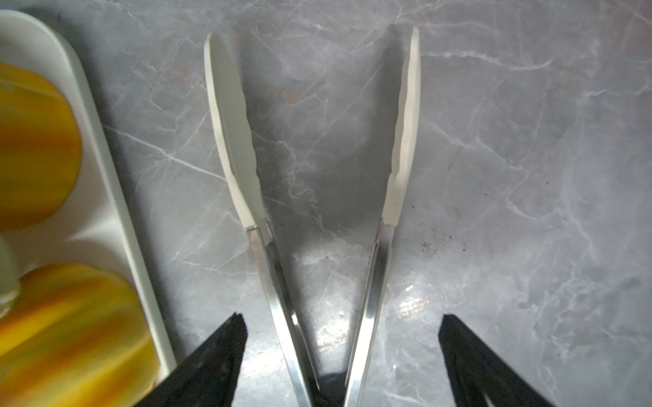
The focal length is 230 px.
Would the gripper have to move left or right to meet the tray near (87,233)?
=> Left.
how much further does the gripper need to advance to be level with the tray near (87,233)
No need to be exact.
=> 5 cm.
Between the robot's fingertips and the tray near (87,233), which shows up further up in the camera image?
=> The tray near (87,233).
